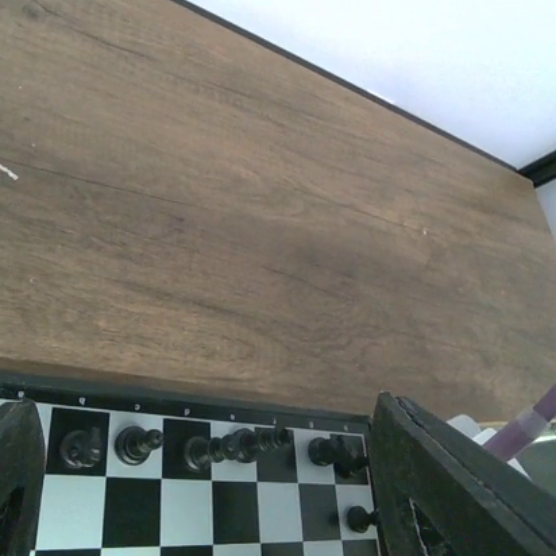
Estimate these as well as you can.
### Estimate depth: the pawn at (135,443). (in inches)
Somewhere near 10.7 inches.

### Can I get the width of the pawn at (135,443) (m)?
Somewhere near 0.019 metres.

